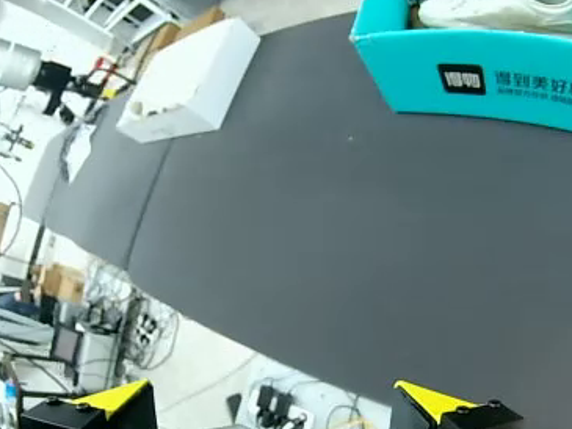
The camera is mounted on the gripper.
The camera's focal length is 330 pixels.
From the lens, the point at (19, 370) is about 169.5 centimetres away.
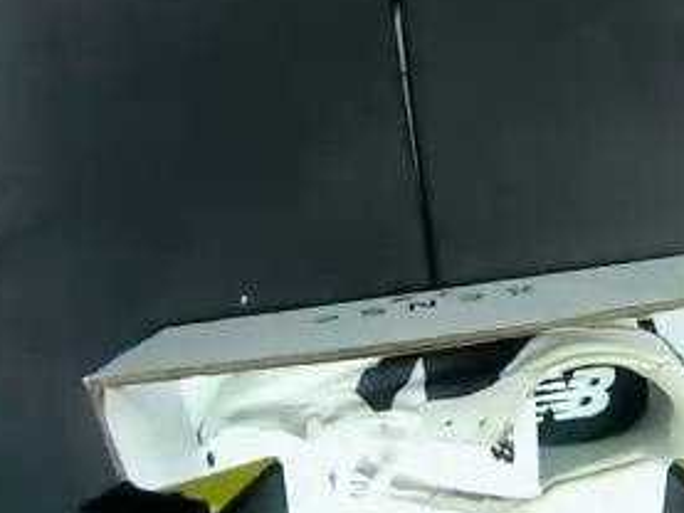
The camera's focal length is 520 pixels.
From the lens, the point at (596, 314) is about 20.8 centimetres away.
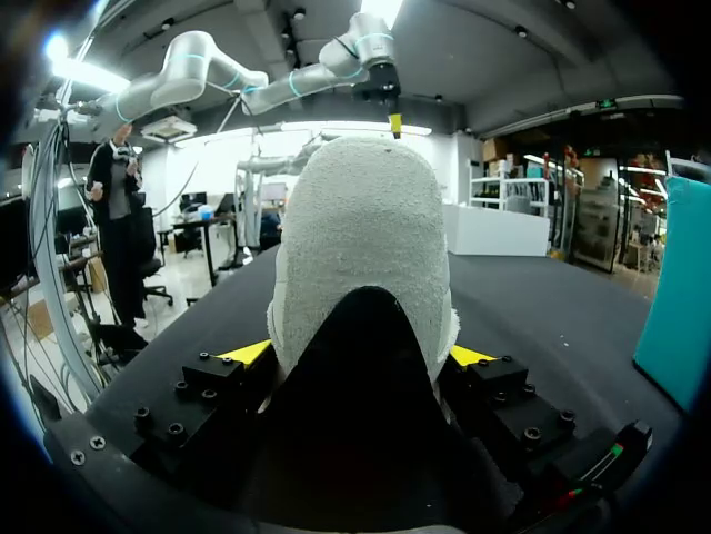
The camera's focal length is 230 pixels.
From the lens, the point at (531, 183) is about 270.4 centimetres away.
